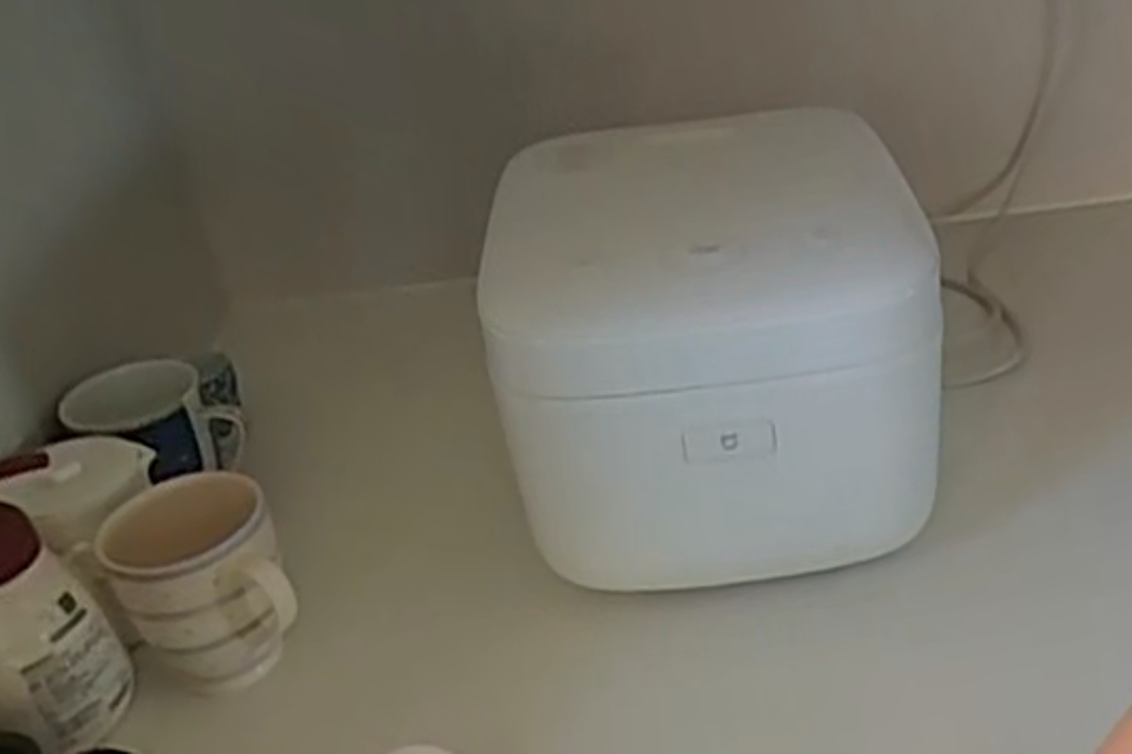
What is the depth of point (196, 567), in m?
0.605
